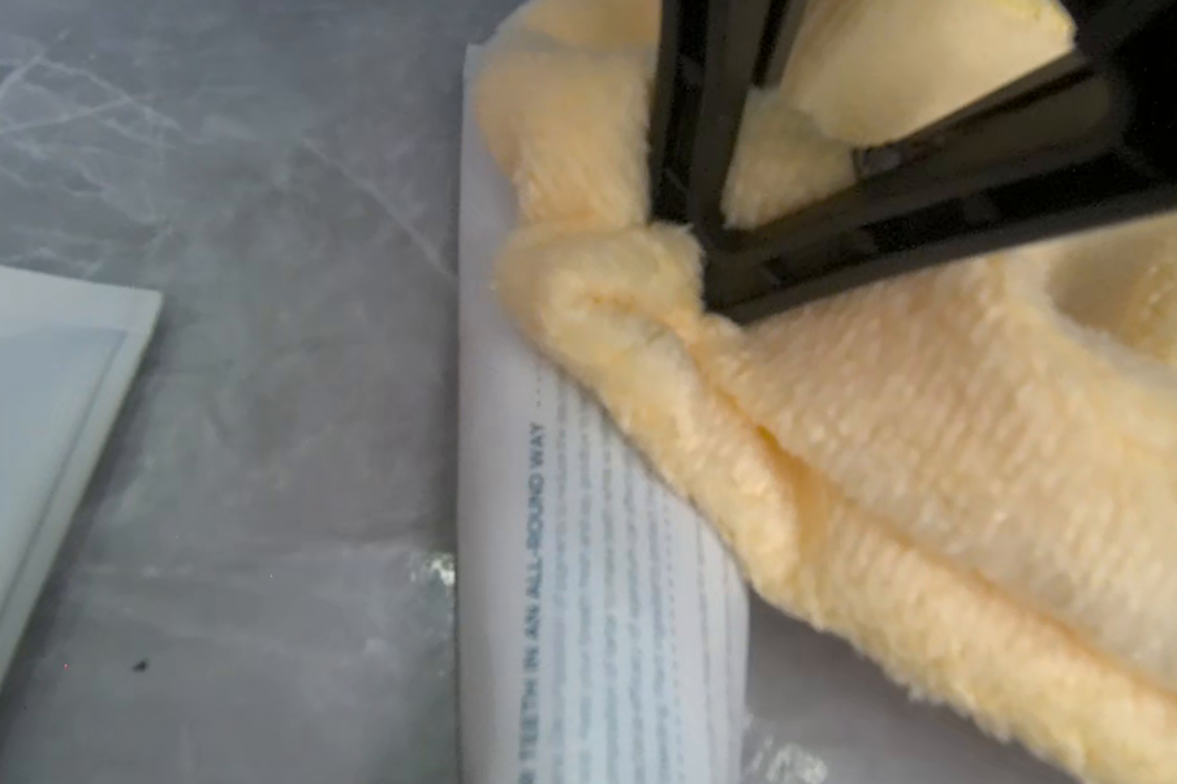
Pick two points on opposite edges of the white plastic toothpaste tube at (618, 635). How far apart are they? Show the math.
Physical span: about 3.2 cm
Opposite edges: (458, 635), (745, 635)
Span in pixels = 745 - 458 = 287 px
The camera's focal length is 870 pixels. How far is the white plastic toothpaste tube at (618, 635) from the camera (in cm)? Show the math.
Distance from the camera = focal length * physical span / span in pixels = 870 * 3.2 / 287 = 9.7 cm
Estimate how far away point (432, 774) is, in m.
0.101
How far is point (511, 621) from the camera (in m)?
0.094
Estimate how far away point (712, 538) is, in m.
0.102
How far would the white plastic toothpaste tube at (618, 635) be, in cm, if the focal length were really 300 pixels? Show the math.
Distance from the camera = focal length * physical span / span in pixels = 300 * 3.2 / 287 = 3.3 cm
